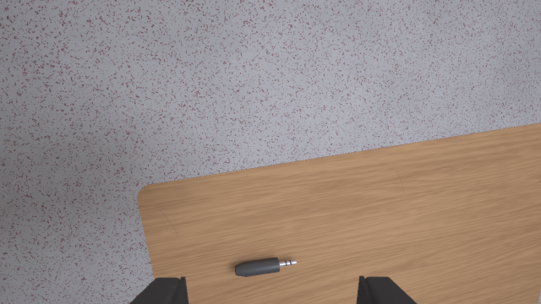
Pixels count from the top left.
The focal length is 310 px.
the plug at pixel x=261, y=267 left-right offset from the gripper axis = 0.7 cm left
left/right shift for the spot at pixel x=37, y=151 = 13.2 cm left
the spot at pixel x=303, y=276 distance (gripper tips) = 15.6 cm
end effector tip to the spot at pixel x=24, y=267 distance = 17.8 cm
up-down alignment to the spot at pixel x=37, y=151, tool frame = 1.5 cm up
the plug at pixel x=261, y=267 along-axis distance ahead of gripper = 10.2 cm
